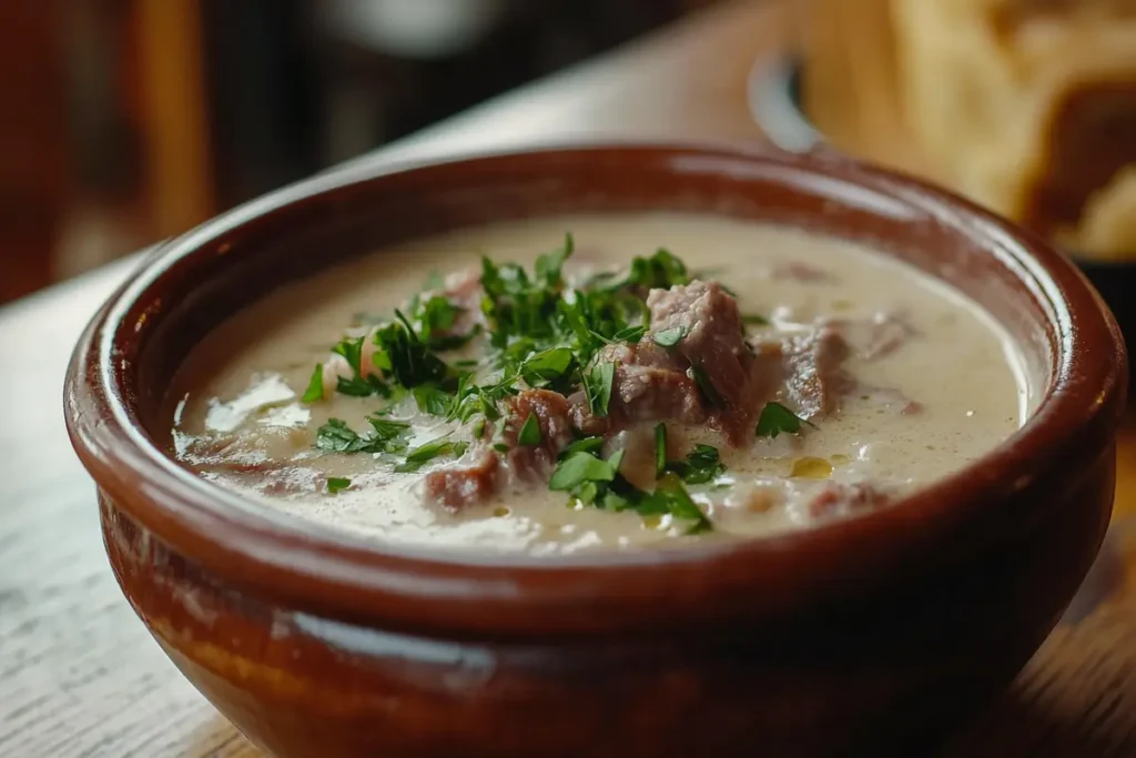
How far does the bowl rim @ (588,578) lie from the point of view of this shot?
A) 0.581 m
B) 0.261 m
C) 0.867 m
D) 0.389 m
B
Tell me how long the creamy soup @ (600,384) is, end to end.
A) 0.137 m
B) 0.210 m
A
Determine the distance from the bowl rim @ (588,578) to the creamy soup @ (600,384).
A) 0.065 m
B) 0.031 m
A
